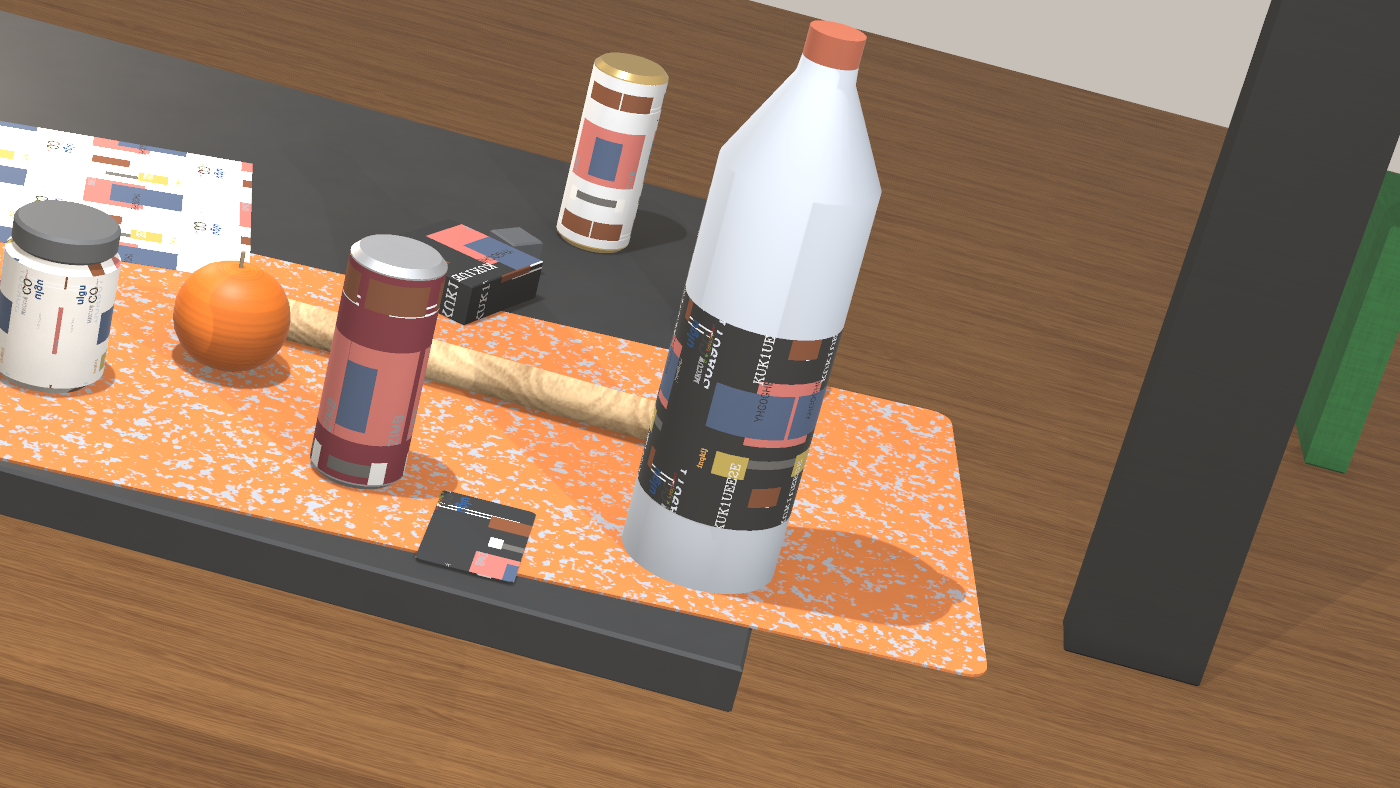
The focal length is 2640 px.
Distance of the card at pixel (476, 536) from the lens? Measure in feet. Number only.
Answer:
4.7
Is the can at pixel (612, 152) nearer the camera than the jar at pixel (58, 295) is?
Answer:
No
How far does the camera sit from the bottle at pixel (758, 328)? Measure in feet. Number only.
Answer:
4.5
What's the camera depth reading for the point at (50, 56)? Measure in feet. Number only.
Answer:
6.4
Which is closer to the camera if you compare the point at (788, 470) and the point at (104, 559)?
Answer:
point at (788, 470)
